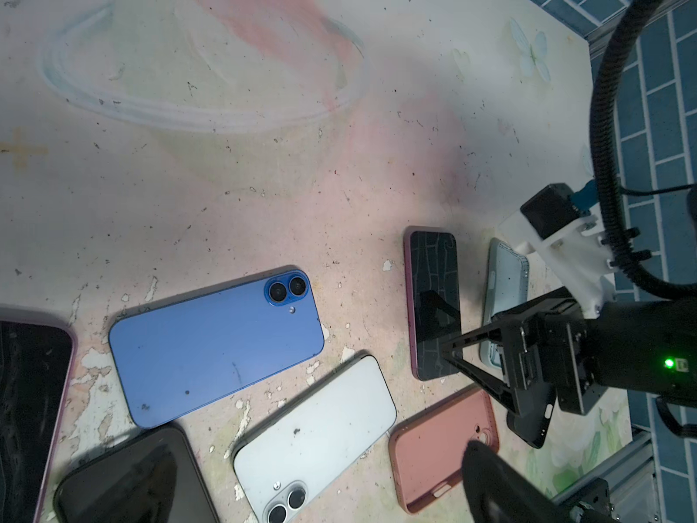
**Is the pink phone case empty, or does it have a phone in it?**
Empty

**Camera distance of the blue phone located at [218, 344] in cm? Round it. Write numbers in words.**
twenty centimetres

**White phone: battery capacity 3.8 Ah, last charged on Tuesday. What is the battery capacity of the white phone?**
The white phone's battery capacity is 3.8 Ah.

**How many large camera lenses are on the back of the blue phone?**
Two lenses

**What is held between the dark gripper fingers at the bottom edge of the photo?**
Nothing is held between those fingers.

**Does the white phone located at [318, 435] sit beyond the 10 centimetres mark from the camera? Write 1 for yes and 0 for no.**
1

